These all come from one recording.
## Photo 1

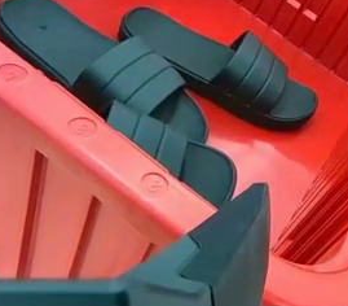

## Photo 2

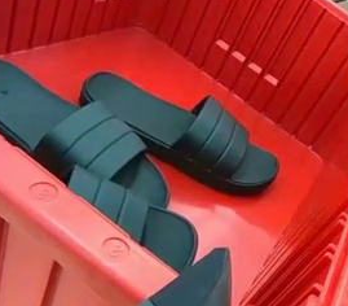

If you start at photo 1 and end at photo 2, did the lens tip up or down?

up

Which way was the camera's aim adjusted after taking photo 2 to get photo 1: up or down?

down

